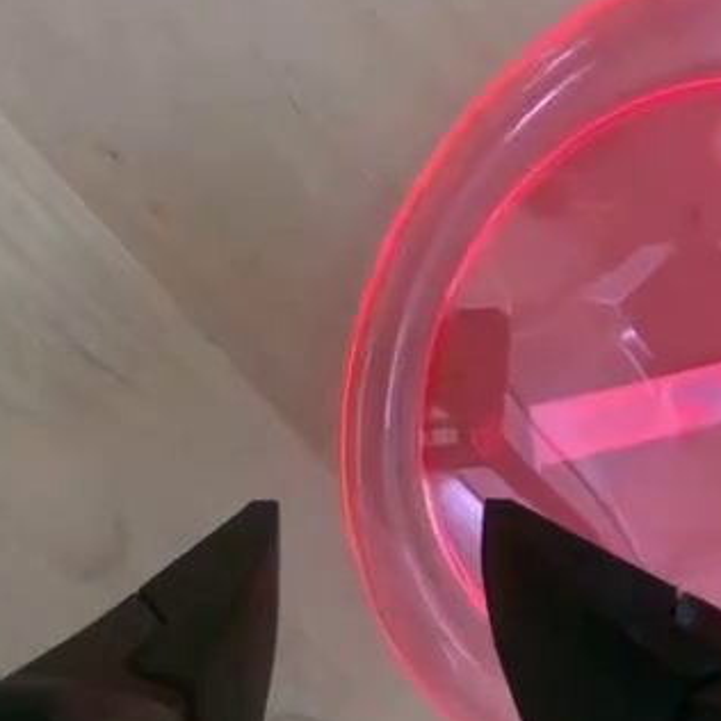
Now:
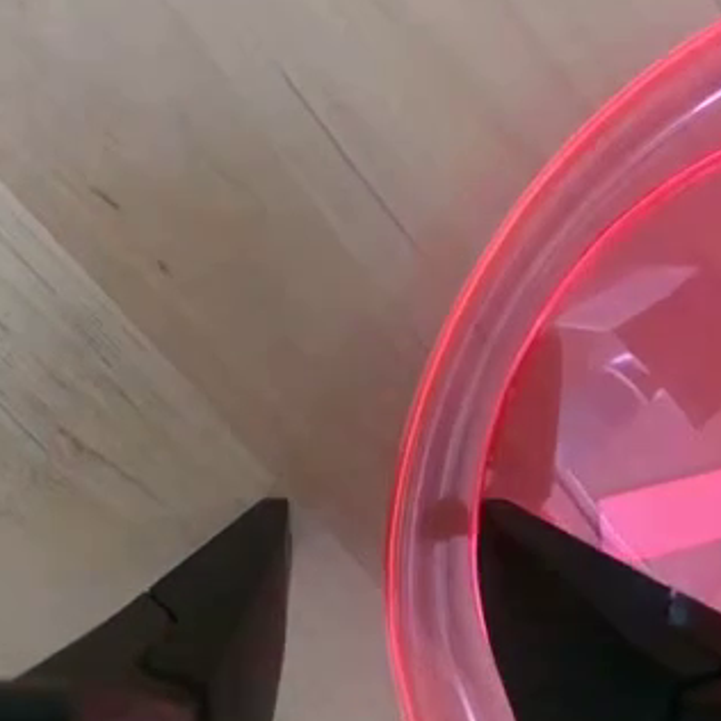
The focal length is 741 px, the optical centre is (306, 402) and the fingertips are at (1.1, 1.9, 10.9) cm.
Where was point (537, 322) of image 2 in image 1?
[463, 256]
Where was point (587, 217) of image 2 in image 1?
[500, 162]
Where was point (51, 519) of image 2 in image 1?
[66, 413]
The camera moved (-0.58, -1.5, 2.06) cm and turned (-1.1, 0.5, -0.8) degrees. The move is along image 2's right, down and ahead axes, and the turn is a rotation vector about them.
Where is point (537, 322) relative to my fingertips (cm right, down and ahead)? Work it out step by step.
Same point in image 1: (463, 256)
Lens distortion: small
With the camera's turn undone = (463, 256) rotated by (1.1, -0.5, 0.8) degrees = (459, 244)
Parallax in x = 459 − 537 = -78 px
Pixels from centre = 459 − 306 = 153 px
Depth = (focal length × move right − pixels from centre × move ahead) / parallax = (741 × (-0.58) − 153 × 2.06) / (-78) = (-429.78 − 315.18) / (-78) = -744.96 / (-78) = 9.6 cm
Right of the camera = (x − centre x) × depth / focal length = (537 − 306) × 9.6 / 741 = 3.0 cm
Down from the camera = (y − centre y) × depth / focal length = (322 − 402) × 9.6 / 741 = -1.0 cm
Offset = (right, down, depth) − fingertips = (3.0, -1.0, 9.6) − (1.1, 1.9, 10.9) = (1.9, -2.9, -1.3) cm
Between the fingers? no
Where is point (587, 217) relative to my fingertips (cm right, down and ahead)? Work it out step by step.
Same point in image 1: (500, 162)
Lens distortion: small
With the camera's turn undone = (500, 162) rotated by (1.1, -0.5, 0.8) degrees = (498, 149)
Parallax in x = 498 − 587 = -89 px
Pixels from centre = 498 − 306 = 192 px
Depth = (focal length × move right − pixels from centre × move ahead) / parallax = (741 × (-0.58) − 192 × 2.06) / (-89) = (-429.78 − 395.52) / (-89) = -825.3 / (-89) = 9.3 cm
Right of the camera = (x − centre x) × depth / focal length = (587 − 306) × 9.3 / 741 = 3.5 cm
Down from the camera = (y − centre y) × depth / focal length = (217 − 402) × 9.3 / 741 = -2.3 cm
Offset = (right, down, depth) − fingertips = (3.5, -2.3, 9.3) − (1.1, 1.9, 10.9) = (2.4, -4.2, -1.6) cm
Between the fingers? no
